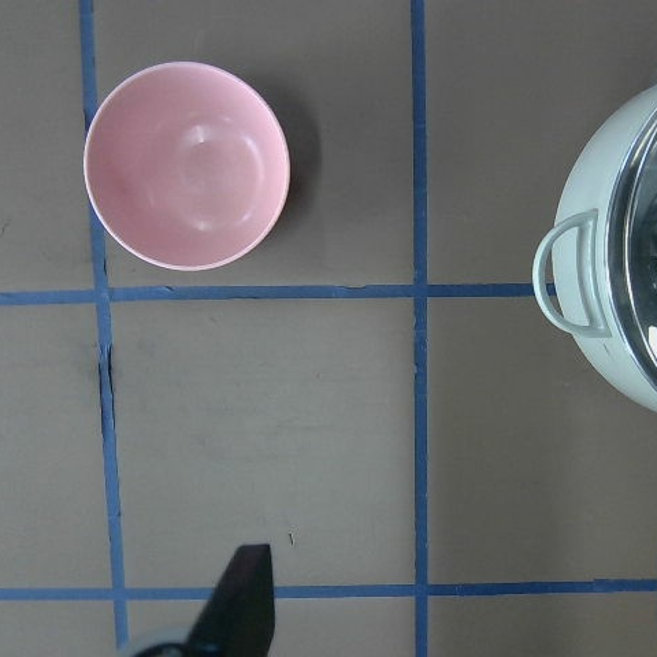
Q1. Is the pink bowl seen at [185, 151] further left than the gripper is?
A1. Yes

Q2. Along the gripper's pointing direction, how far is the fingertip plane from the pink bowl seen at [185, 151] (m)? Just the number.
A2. 0.316

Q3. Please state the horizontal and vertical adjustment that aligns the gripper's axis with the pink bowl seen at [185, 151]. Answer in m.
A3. 0.177 left / 0.155 up

